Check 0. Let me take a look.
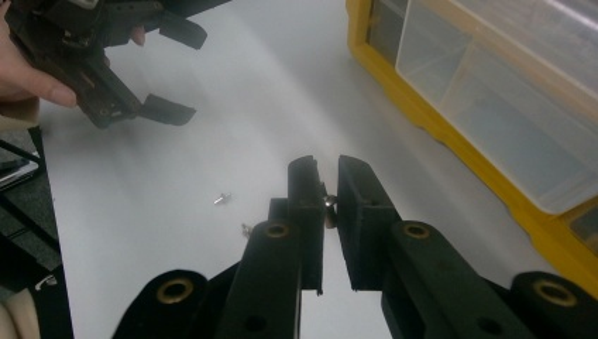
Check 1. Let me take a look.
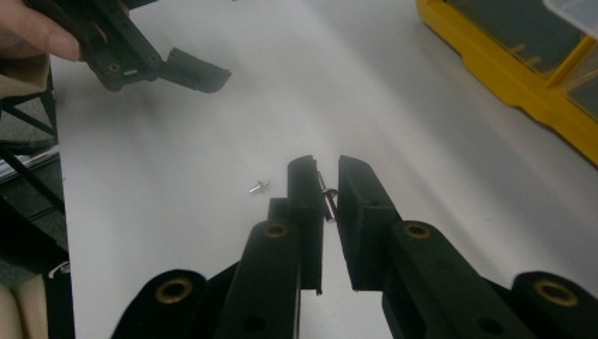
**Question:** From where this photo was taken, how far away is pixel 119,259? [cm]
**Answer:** ~21.6 centimetres.

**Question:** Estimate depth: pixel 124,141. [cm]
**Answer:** ~26.5 centimetres.

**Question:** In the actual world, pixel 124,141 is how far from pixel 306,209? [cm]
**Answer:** ~24.4 centimetres.

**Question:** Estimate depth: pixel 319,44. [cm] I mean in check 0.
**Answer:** ~38.2 centimetres.

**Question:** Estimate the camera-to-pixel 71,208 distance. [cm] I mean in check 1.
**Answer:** ~24.0 centimetres.

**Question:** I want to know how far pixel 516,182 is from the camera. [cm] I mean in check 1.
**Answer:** ~21.0 centimetres.

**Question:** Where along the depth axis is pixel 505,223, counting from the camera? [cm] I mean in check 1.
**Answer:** ~19.9 centimetres.

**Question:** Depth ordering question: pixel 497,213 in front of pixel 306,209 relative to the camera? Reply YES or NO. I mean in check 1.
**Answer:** NO.

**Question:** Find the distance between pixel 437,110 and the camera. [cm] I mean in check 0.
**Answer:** ~27.7 centimetres.

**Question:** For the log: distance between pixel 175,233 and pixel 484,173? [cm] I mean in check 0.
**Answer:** ~27.4 centimetres.

